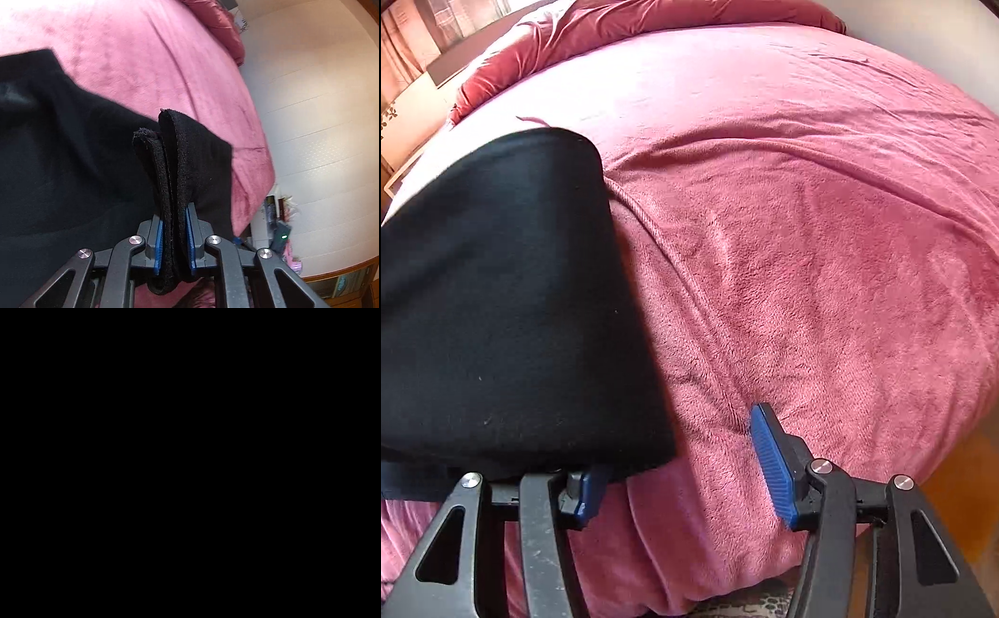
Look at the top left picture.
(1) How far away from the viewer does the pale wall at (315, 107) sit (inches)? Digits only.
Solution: 57.9
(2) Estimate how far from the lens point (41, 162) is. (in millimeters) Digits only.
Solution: 105
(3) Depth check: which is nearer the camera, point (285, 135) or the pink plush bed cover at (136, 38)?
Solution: pink plush bed cover at (136, 38)
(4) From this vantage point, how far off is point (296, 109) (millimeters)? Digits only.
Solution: 1598
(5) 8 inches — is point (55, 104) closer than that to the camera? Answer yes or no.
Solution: yes
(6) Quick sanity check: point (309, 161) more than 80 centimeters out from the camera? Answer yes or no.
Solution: yes
